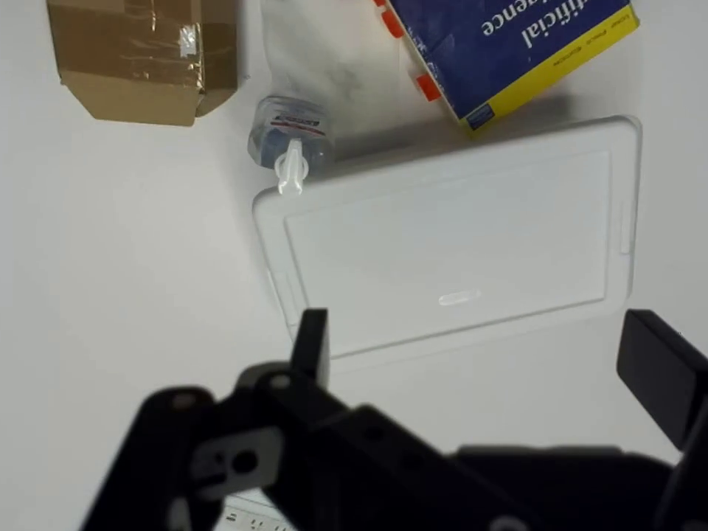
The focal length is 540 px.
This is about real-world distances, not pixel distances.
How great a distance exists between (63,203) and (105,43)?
19.3 centimetres

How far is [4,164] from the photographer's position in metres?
0.54

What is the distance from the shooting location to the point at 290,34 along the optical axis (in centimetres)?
50.8

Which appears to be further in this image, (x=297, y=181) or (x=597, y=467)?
(x=297, y=181)

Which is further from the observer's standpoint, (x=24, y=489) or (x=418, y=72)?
(x=24, y=489)

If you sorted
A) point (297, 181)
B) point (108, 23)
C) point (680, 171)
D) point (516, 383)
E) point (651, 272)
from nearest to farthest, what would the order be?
point (297, 181) < point (108, 23) < point (680, 171) < point (651, 272) < point (516, 383)

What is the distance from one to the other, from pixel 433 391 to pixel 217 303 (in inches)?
12.33

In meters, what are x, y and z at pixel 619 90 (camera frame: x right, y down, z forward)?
(0.278, -0.183, 0.559)

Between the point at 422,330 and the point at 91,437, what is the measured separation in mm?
482

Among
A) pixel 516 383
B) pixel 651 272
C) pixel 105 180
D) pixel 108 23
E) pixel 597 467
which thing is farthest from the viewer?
pixel 516 383

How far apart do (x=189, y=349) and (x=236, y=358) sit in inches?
2.28

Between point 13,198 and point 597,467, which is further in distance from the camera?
point 13,198

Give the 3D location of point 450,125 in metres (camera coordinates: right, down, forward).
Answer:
(0.101, -0.146, 0.560)

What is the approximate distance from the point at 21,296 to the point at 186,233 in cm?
20.1

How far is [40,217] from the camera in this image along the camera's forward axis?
571 mm

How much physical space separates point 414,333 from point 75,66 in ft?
1.25

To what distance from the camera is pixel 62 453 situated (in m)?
0.73

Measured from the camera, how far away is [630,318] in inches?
5.92

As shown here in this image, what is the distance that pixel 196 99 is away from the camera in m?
0.47

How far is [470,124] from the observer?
520mm

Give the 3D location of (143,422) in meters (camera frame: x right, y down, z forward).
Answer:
(-0.040, 0.029, 0.103)

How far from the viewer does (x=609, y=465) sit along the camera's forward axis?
3.59 inches

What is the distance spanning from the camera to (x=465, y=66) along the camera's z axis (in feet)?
1.63
